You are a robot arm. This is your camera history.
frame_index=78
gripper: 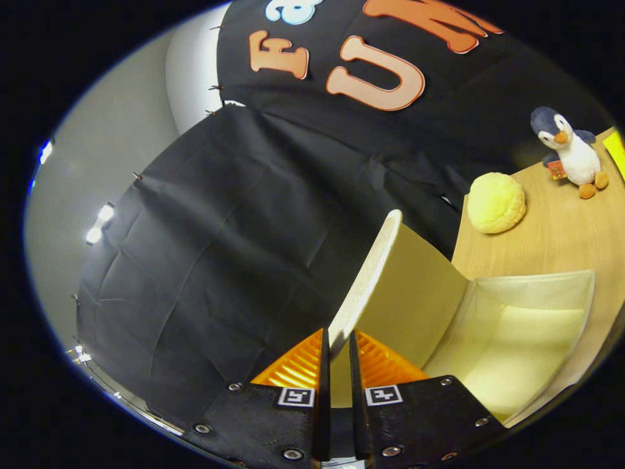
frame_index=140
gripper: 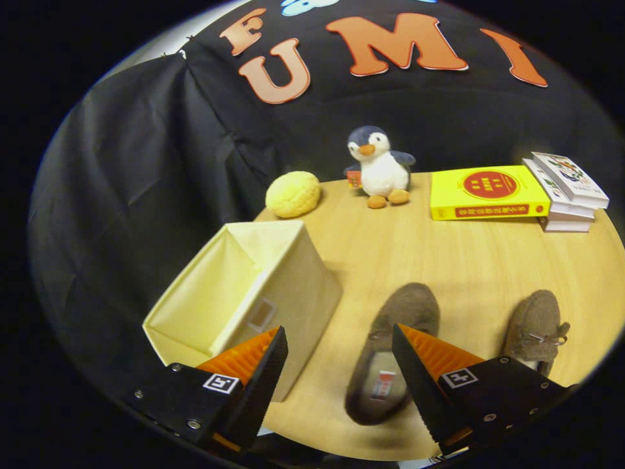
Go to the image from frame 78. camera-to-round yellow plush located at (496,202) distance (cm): 34.5
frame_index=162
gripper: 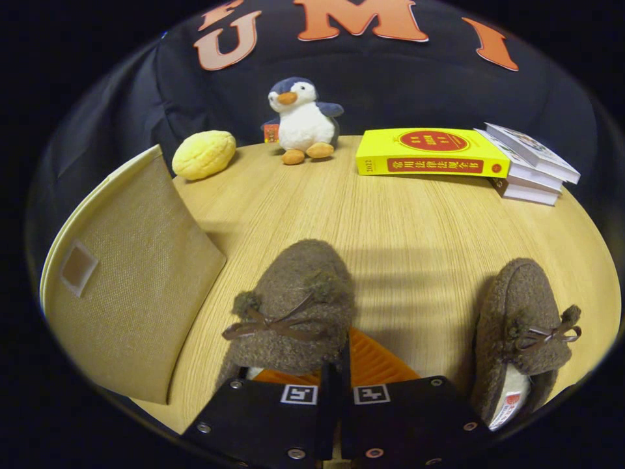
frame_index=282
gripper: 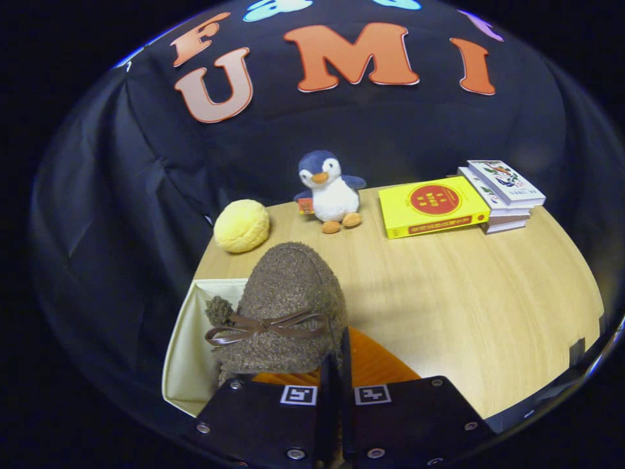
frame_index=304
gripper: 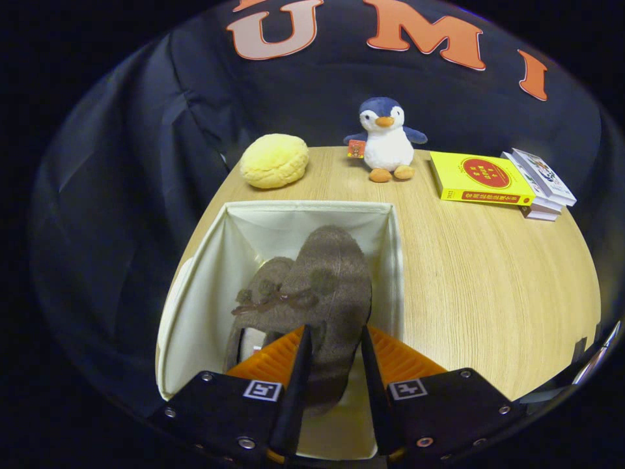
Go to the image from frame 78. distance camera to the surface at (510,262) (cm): 32.4
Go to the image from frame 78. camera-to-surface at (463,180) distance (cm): 76.0
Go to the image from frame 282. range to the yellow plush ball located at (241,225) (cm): 53.7
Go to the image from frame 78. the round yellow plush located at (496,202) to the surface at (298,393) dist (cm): 52.9
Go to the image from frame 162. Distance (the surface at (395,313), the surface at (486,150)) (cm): 35.1
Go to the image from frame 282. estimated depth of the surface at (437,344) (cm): 27.4
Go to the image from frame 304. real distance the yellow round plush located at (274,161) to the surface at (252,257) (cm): 25.5
